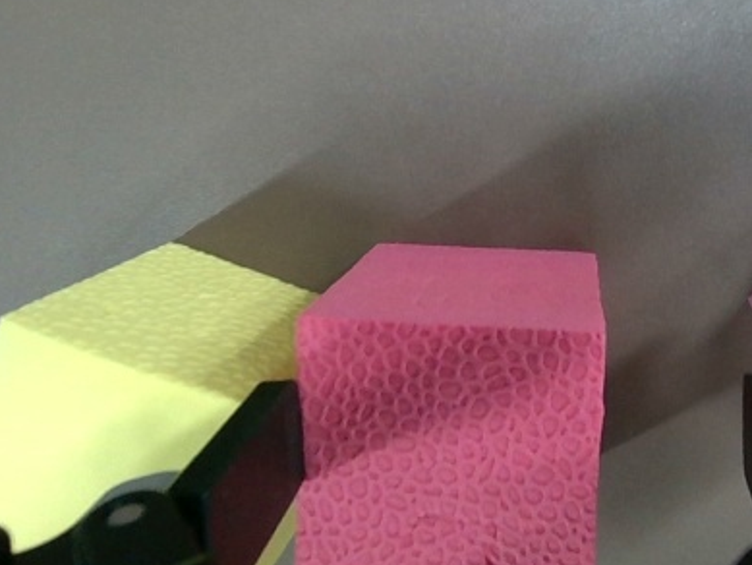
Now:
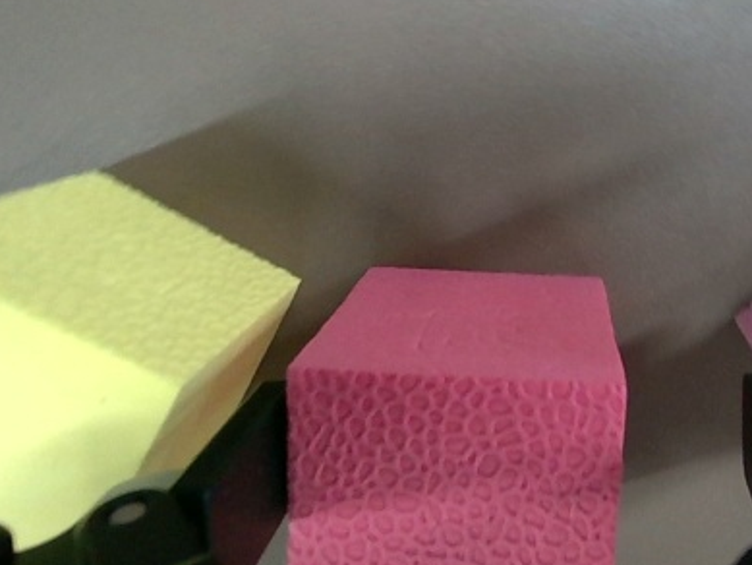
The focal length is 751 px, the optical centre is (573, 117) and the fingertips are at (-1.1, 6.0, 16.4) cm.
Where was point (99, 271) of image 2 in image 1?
[192, 326]
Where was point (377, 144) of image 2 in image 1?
[421, 177]
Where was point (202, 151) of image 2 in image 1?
[264, 209]
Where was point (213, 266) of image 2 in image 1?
[289, 309]
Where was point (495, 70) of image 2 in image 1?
[517, 90]
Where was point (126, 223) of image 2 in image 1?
[207, 283]
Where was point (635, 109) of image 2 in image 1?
[650, 105]
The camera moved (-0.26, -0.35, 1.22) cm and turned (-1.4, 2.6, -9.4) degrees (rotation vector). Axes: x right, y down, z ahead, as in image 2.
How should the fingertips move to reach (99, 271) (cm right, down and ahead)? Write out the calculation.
In image 1: (192, 326)
Lens distortion: small
Without the rotation = (192, 326) rotated by (1.4, -2.6, 9.4) degrees = (122, 243)
Disparity in y = 243 − 271 = -28 px
Pixels from centre = 243 − 117 = 126 px
Depth = (focal length × move down − pixels from centre × move ahead) / disparity = (751 × (-0.35) − 126 × 1.22) / (-28) = (-262.85 − 153.72) / (-28) = -416.57 / (-28) = 14.9 cm
Right of the camera = (x − centre x) × depth / focal length = (99 − 573) × 14.9 / 751 = -9.4 cm
Down from the camera = (y − centre y) × depth / focal length = (271 − 117) × 14.9 / 751 = 3.1 cm
Offset = (right, down, depth) − fingertips = (-9.4, 3.1, 14.9) − (-1.1, 6.0, 16.4) = (-8.3, -2.9, -1.5) cm
Between the fingers? no
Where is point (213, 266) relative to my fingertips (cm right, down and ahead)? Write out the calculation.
In image 1: (289, 309)
Lens distortion: small
Without the rotation = (289, 309) rotated by (1.4, -2.6, 9.4) degrees = (224, 241)
Disparity in y = 241 − 266 = -25 px
Pixels from centre = 241 − 117 = 124 px
Depth = (focal length × move down − pixels from centre × move ahead) / disparity = (751 × (-0.35) − 124 × 1.22) / (-25) = (-262.85 − 151.28) / (-25) = -414.13 / (-25) = 16.6 cm
Right of the camera = (x − centre x) × depth / focal length = (213 − 573) × 16.6 / 751 = -8.0 cm
Down from the camera = (y − centre y) × depth / focal length = (266 − 117) × 16.6 / 751 = 3.3 cm
Offset = (right, down, depth) − fingertips = (-8.0, 3.3, 16.6) − (-1.1, 6.0, 16.4) = (-6.9, -2.7, 0.2) cm
Between the fingers? no
